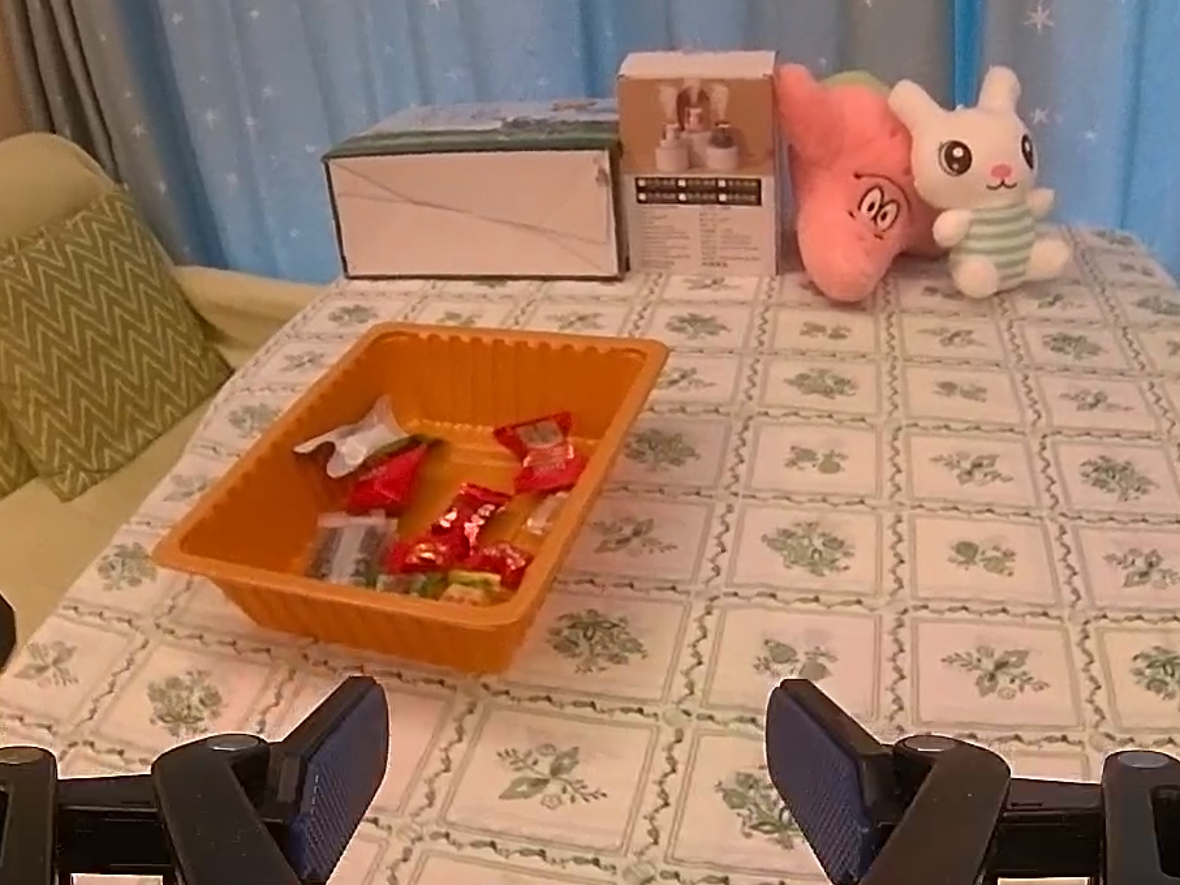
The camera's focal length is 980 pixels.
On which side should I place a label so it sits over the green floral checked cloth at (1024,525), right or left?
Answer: right
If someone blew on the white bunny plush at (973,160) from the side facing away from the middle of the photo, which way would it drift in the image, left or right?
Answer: left
